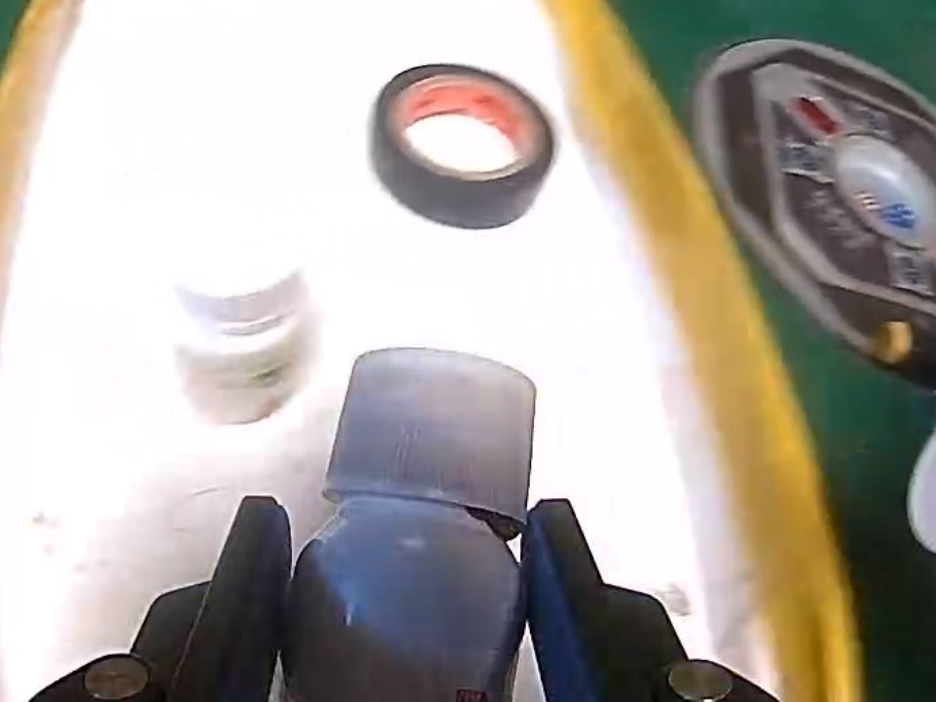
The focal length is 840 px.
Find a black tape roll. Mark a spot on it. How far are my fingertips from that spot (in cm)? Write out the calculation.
Where the fingertips would meet: at (398, 519), depth ≈ 13.1 cm
Black tape roll: at (454, 196), depth ≈ 24.6 cm
Ahead = object depth - fingertip depth = 24.6 - 13.1 = 11.5 cm
Right of the fingertips ≈ 1.6 cm
Down from the fingertips ≈ -6.6 cm
Distance = sqrt(ahead^2 + right^2 + down^2) = sqrt(11.5^2 + 1.6^2 + (-6.6)^2) = 13.4 cm
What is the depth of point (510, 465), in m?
0.114
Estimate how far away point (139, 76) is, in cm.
26.7
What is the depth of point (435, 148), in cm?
26.5
